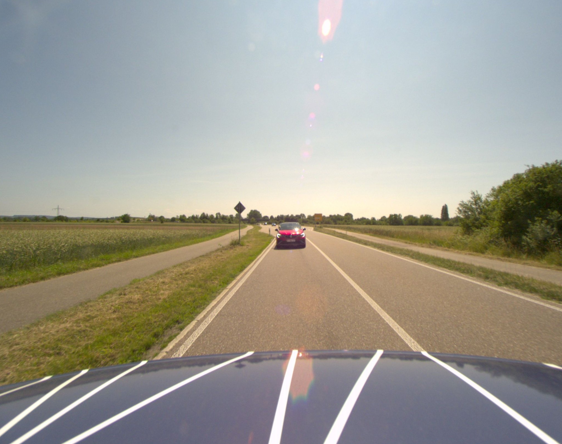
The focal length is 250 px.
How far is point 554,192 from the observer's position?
12487mm

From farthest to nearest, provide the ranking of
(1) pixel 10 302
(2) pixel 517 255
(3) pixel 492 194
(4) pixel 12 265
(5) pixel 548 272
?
(3) pixel 492 194
(2) pixel 517 255
(5) pixel 548 272
(4) pixel 12 265
(1) pixel 10 302

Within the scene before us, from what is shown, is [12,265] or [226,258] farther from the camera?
[226,258]

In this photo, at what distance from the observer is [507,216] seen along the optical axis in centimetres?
1427

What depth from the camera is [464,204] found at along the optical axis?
23.5 metres

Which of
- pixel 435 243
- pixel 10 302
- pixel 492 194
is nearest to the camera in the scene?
pixel 10 302

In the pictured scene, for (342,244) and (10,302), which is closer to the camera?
(10,302)

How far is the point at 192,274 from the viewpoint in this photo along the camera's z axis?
8.48 meters

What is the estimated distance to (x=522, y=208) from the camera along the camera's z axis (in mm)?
13512

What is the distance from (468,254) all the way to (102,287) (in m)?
18.7

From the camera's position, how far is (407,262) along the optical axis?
9573 millimetres

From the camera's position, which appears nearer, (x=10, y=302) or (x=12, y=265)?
(x=10, y=302)

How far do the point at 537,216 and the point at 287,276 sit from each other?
14994 millimetres

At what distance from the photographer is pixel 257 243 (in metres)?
20.4

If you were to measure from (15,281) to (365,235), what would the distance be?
113ft

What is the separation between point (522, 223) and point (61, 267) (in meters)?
22.2

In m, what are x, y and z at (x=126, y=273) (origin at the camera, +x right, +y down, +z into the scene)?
(-5.56, 1.87, 9.46)

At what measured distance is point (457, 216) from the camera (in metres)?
22.9

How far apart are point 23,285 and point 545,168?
76.2 ft

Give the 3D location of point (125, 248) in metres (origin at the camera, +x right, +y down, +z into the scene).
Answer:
(-8.54, 1.47, 14.42)

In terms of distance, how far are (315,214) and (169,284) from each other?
2851 inches

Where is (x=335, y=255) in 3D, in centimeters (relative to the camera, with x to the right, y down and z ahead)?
(265, 163, 1191)

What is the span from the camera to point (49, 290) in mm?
7241
